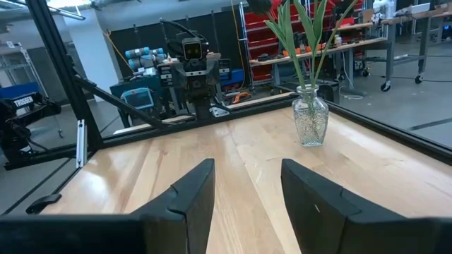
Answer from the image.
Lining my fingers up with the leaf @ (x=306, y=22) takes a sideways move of 122 millimetres right.
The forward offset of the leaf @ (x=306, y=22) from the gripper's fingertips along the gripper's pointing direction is 321 millimetres.
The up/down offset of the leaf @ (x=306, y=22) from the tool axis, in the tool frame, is 89 millimetres up.
